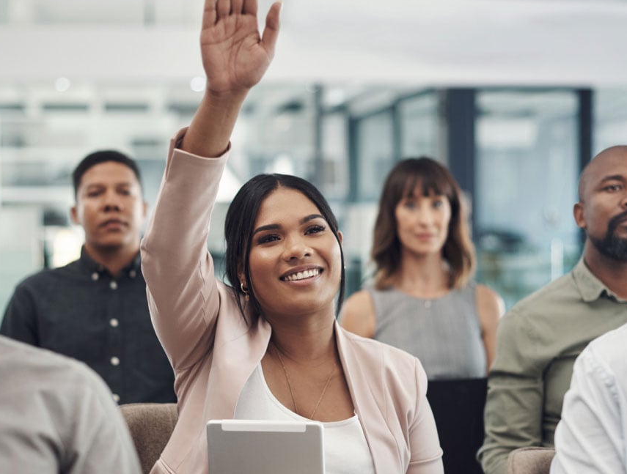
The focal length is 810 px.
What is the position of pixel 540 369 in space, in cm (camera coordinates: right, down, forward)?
(62, 36, 221)

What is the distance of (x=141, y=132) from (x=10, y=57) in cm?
102

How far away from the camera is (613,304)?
2254 millimetres

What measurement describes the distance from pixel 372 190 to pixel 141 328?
12.0 ft

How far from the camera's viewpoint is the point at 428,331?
3.00m

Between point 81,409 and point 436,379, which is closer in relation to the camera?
point 81,409

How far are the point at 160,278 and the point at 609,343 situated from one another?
86 cm

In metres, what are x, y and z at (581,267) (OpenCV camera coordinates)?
(0.76, 0.08, 2.31)

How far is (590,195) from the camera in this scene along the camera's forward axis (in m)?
2.25

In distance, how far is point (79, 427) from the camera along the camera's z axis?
1104 millimetres

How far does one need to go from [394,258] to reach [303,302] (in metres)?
1.53

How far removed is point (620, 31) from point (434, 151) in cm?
165

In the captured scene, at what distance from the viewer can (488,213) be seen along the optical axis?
647cm

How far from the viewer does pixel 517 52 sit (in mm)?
6119

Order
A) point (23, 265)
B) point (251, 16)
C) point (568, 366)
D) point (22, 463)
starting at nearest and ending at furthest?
point (22, 463), point (251, 16), point (568, 366), point (23, 265)

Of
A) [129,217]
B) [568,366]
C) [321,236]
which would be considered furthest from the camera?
[129,217]

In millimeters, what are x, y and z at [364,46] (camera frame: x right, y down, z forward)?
(368, -1368, 5855)

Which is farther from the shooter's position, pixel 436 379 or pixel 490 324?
pixel 490 324

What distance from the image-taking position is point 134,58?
18.7ft

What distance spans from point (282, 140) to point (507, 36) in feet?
6.06

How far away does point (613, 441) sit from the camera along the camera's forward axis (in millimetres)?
1442

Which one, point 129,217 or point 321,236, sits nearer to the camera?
point 321,236

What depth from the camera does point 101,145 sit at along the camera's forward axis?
5.95m
